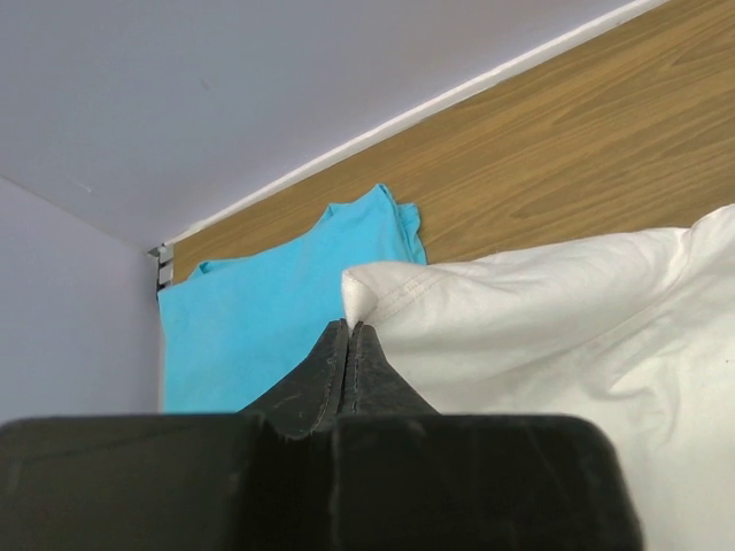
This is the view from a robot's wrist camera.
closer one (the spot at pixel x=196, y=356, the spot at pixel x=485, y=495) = The spot at pixel x=485, y=495.
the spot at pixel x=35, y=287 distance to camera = 40.7 centimeters.
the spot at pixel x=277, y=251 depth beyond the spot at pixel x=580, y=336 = 15.3 centimeters.
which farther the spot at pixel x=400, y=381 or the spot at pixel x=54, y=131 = The spot at pixel x=54, y=131.
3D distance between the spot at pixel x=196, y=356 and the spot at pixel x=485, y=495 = 40.5 centimeters.
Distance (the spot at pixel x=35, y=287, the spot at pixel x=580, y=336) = 45.6 centimeters.
